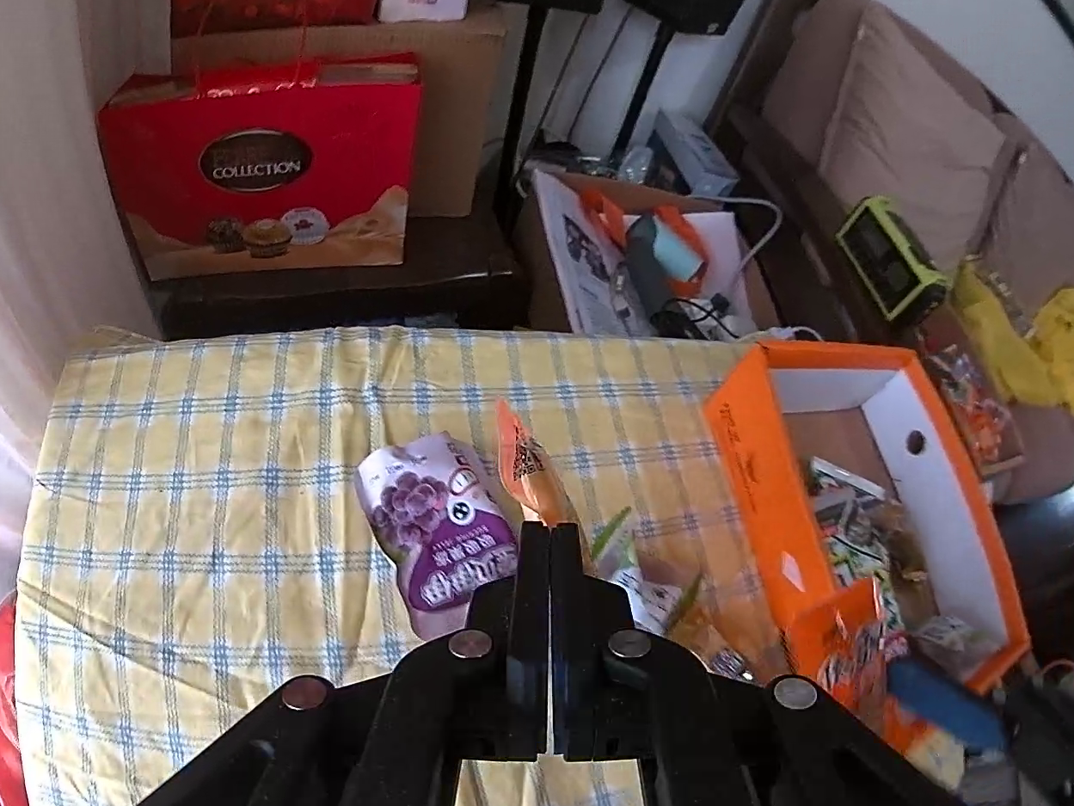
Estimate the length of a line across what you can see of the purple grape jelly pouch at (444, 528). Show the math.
True span ≈ 5.9 cm
Edge pixels: (385, 553), (497, 506)
Apparent span = √((497 - 385)² + (553 - 506)²) = 121 px
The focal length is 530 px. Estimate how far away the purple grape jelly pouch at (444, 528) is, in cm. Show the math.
Depth = focal length · true span / apparent span = 530 · 5.9 / 121 = 25.8 cm
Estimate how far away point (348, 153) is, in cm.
45.0
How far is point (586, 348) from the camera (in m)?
0.353
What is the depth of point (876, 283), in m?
0.543
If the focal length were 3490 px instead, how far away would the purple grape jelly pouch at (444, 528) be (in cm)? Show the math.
Depth = focal length · true span / apparent span = 3490 · 5.9 / 121 = 170.2 cm
